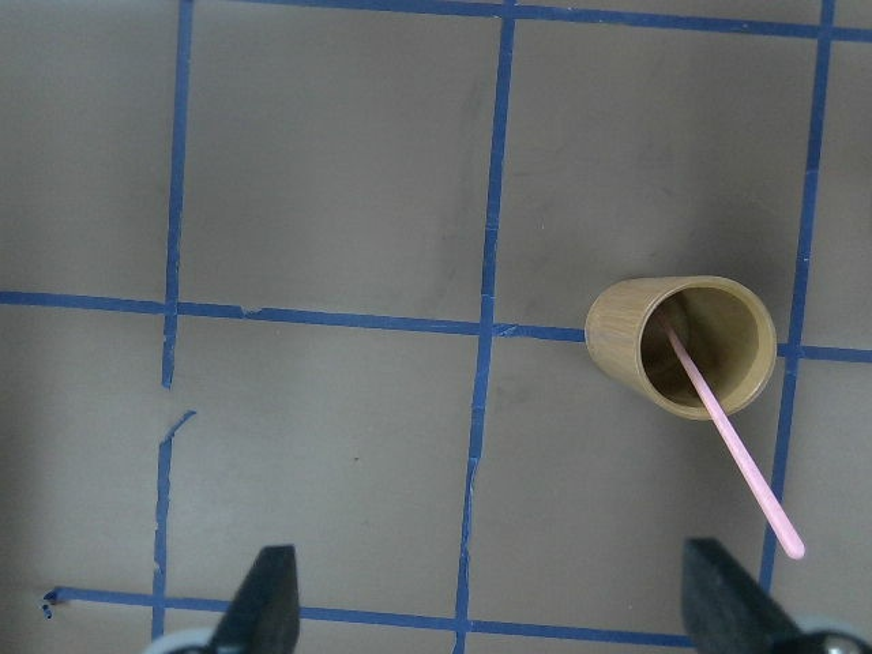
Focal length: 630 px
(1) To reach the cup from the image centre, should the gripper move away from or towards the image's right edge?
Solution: towards
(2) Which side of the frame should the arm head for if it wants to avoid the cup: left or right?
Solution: left
